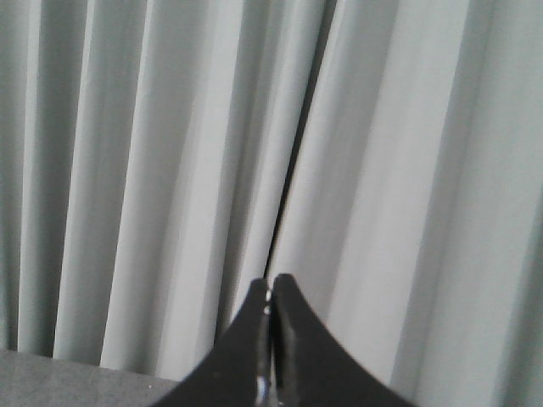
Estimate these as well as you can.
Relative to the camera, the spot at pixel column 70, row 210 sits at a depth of 691 mm.
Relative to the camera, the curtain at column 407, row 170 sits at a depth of 654 mm.
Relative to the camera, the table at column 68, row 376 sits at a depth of 664 mm.
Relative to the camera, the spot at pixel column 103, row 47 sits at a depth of 667 mm.
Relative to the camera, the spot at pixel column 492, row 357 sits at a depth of 664 mm.
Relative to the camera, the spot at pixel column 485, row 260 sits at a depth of 668 mm.
